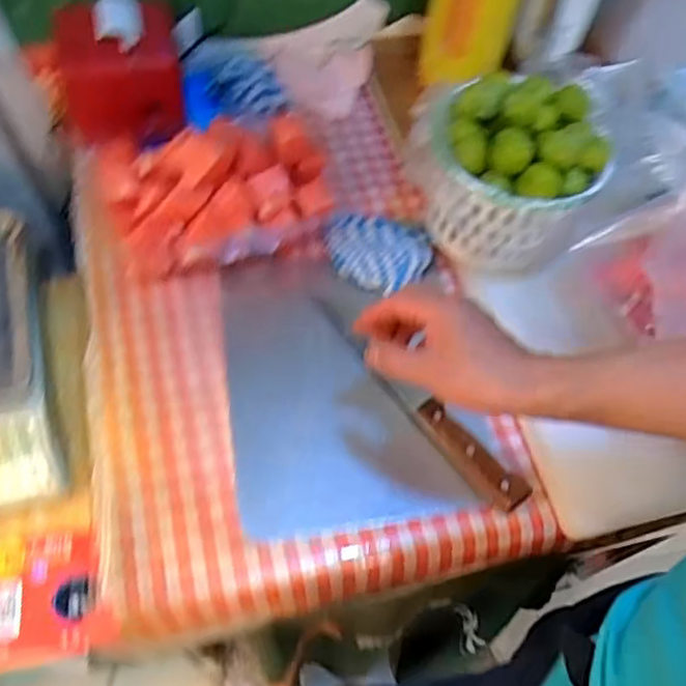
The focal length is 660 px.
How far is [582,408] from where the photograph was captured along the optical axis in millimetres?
431

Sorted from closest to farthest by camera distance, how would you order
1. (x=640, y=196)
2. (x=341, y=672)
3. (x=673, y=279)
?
1. (x=673, y=279)
2. (x=640, y=196)
3. (x=341, y=672)

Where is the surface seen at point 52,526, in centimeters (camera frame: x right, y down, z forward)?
(-32.1, 20.3, 72.5)

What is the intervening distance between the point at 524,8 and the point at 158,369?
557mm

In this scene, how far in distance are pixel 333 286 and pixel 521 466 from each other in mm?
265

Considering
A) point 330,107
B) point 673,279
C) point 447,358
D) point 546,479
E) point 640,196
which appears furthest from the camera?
point 330,107

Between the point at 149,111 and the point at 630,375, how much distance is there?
59.8 centimetres

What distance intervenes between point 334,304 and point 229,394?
0.147 metres

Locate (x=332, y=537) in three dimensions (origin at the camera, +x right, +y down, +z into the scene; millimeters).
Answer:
(-9, 169, 570)

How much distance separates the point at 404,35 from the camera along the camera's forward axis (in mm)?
853

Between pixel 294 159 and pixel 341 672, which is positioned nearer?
pixel 294 159

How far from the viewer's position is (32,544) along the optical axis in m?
0.716

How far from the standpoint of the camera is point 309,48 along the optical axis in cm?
87.0

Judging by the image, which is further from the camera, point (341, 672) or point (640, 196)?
point (341, 672)

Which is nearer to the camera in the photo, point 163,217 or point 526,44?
point 163,217

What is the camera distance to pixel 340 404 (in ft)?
2.040

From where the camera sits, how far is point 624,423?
0.430 meters

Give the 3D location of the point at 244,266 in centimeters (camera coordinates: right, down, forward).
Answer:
(-10.6, -8.2, 70.2)

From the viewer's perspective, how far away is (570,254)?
626mm

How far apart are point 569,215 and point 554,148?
63mm

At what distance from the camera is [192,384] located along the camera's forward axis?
0.642 meters

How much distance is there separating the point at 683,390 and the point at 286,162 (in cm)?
45.4

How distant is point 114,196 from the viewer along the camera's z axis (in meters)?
0.676
